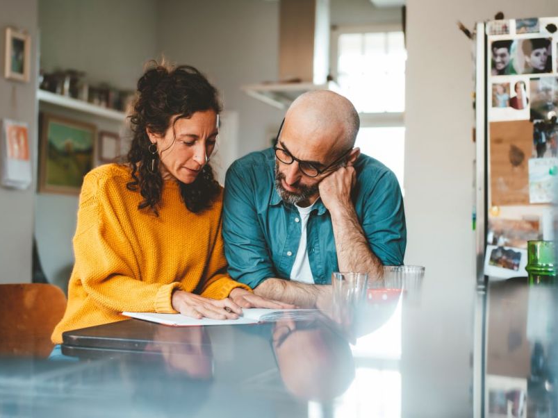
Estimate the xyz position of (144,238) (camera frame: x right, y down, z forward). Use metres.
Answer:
(-0.34, 0.08, 1.72)

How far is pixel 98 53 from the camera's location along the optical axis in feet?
20.5

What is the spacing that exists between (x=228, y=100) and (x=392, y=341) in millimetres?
6460

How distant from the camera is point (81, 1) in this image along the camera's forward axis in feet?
19.7

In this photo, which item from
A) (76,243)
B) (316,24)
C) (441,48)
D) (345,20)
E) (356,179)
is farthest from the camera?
(345,20)

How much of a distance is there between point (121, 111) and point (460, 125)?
3.93 metres

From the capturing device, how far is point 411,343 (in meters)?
0.81

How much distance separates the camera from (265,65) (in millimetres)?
7026

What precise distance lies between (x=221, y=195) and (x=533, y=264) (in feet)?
2.91

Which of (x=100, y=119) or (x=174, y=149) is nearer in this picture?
(x=174, y=149)

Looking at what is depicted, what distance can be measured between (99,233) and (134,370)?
1021 mm

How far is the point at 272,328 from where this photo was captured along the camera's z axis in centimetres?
111

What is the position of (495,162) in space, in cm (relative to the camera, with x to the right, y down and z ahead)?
(85, -18, 265)

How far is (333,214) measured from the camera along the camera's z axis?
1.91 meters

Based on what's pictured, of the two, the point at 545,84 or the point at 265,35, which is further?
the point at 265,35

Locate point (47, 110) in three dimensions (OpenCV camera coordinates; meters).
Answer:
(-1.86, -0.79, 5.38)

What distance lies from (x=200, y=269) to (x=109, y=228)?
0.33m

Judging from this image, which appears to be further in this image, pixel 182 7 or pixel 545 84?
pixel 182 7

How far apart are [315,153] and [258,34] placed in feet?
17.8

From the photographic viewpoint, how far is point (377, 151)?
22.3ft

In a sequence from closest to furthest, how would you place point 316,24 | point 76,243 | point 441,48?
point 76,243
point 441,48
point 316,24

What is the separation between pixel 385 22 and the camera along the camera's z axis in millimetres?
6746

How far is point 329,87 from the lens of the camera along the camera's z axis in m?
5.05
